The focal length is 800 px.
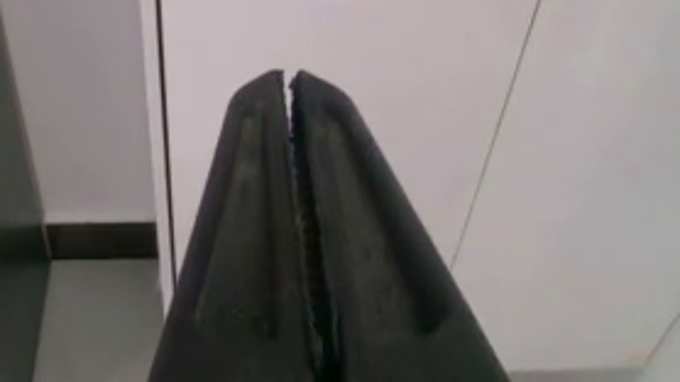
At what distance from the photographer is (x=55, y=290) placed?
2.898 ft

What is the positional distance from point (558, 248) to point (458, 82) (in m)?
0.195

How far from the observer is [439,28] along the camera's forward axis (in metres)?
0.474

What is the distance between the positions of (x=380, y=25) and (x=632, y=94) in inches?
6.80

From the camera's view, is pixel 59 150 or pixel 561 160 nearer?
pixel 561 160

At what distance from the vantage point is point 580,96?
523 millimetres

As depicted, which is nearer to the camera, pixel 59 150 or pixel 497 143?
pixel 497 143

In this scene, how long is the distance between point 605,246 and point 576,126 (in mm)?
137

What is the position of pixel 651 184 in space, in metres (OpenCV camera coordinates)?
(0.215, -0.006, 0.596)

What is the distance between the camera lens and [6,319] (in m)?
0.735

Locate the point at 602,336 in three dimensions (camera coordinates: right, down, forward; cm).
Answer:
(22.3, 12.4, 73.9)

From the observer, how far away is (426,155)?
55.0 cm

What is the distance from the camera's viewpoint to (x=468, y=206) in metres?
0.592

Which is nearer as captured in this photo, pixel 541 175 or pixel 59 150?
pixel 541 175

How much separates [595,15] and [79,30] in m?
0.454

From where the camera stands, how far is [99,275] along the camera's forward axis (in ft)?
2.960

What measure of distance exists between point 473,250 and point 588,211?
3.40 inches

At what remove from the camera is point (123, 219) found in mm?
916

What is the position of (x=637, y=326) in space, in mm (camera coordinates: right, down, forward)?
(250, 114, 734)

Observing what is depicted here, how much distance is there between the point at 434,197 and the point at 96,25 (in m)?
0.353

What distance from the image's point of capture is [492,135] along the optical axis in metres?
0.543
